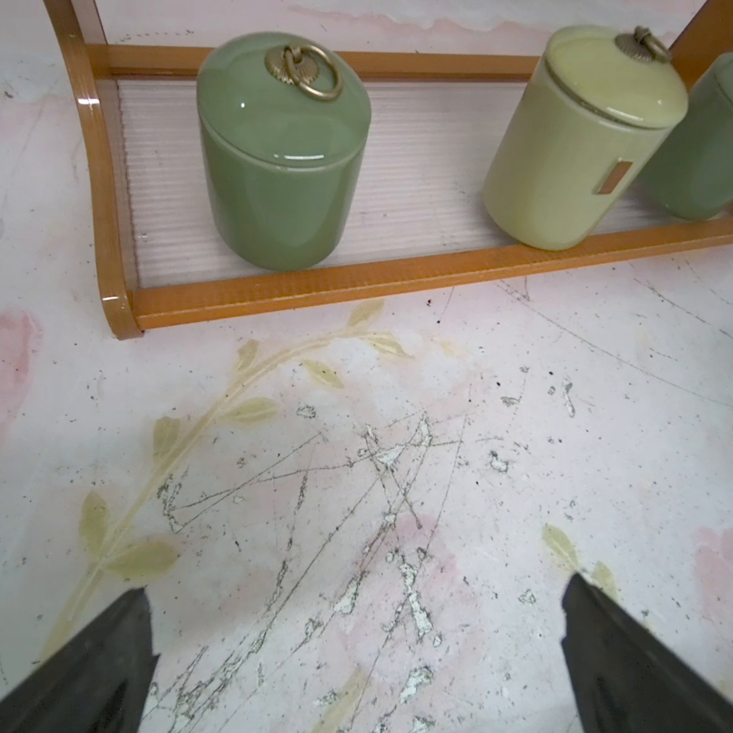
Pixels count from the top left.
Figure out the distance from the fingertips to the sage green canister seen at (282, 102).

169 millimetres, roughly.

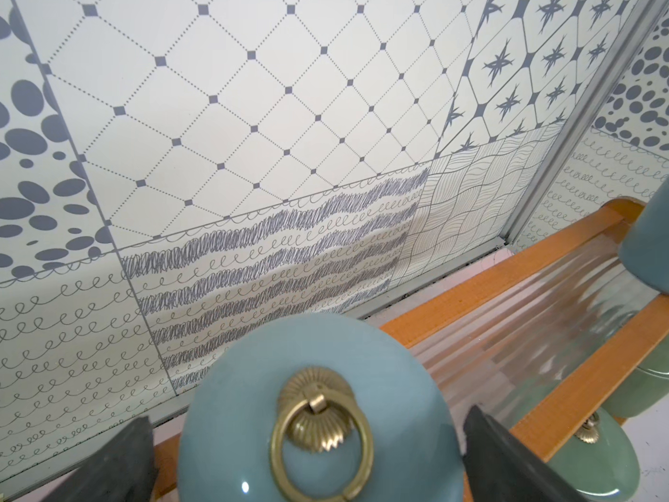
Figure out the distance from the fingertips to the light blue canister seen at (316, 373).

20 millimetres, roughly.

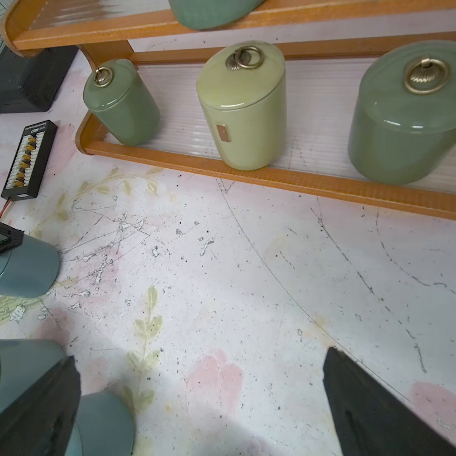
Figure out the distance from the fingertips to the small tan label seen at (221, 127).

195 millimetres, roughly.

